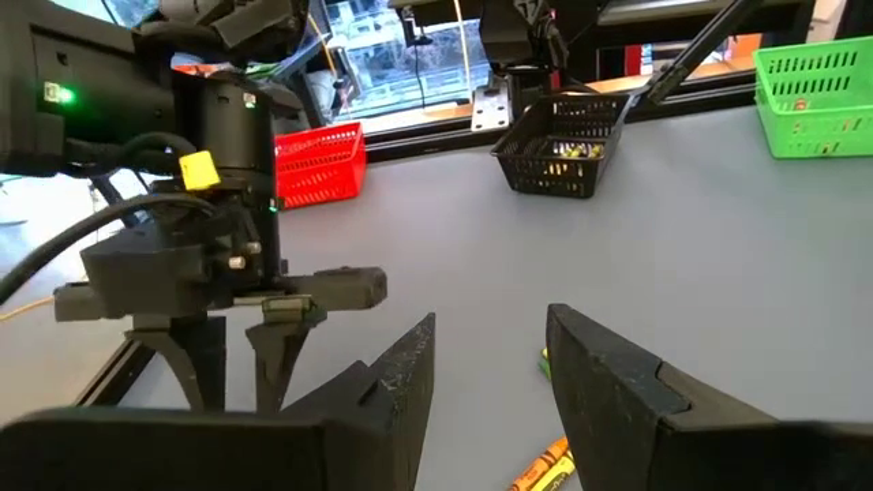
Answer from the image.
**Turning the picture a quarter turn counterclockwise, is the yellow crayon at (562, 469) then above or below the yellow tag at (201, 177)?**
above

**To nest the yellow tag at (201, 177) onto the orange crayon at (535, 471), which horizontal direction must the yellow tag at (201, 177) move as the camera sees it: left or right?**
right

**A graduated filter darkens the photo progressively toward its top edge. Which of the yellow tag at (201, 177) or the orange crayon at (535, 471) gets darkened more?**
the yellow tag

